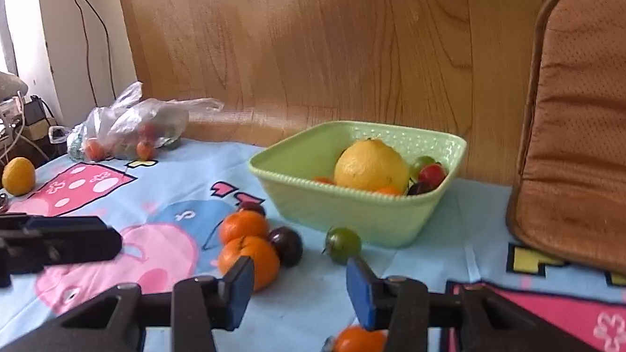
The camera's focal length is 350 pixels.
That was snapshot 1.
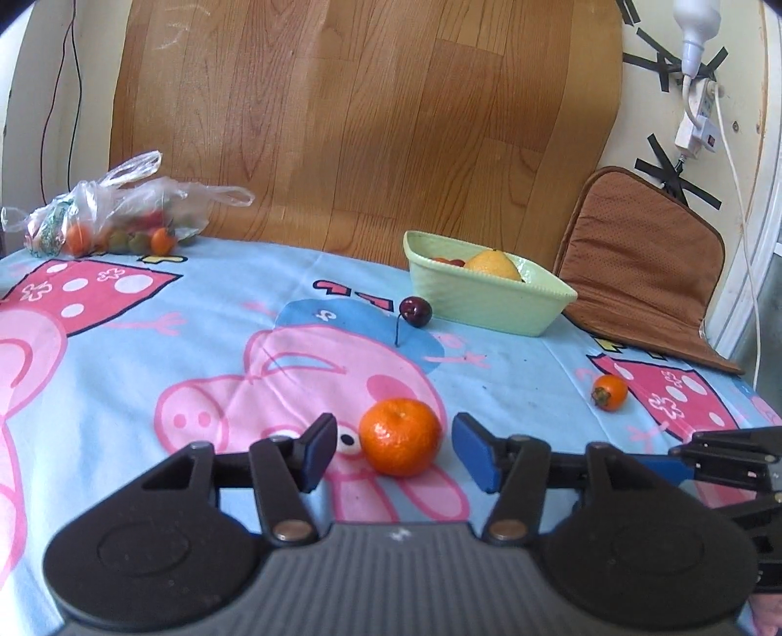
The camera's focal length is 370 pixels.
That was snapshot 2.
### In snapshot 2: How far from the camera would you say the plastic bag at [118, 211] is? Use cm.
29.5cm

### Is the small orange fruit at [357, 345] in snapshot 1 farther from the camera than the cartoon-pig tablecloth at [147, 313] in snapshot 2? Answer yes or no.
No

